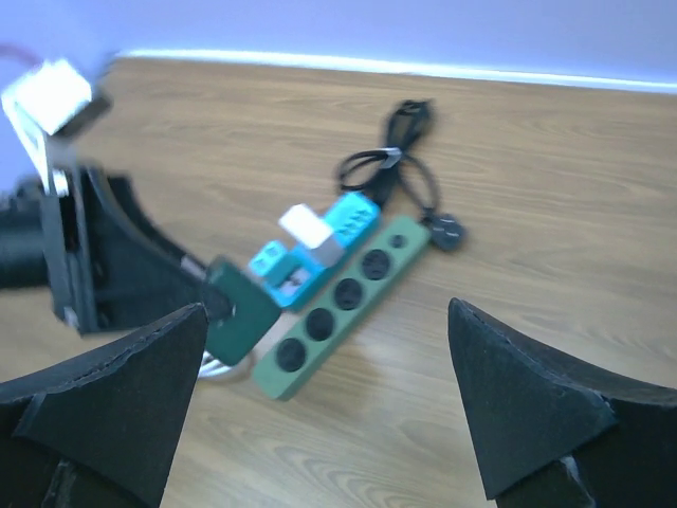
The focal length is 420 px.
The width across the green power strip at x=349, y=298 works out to 0.05 m.
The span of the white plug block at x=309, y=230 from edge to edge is 0.03 m.
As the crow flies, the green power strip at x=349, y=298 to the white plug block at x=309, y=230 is 0.09 m.
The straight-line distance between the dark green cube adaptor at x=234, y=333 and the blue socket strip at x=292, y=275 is 0.20 m.
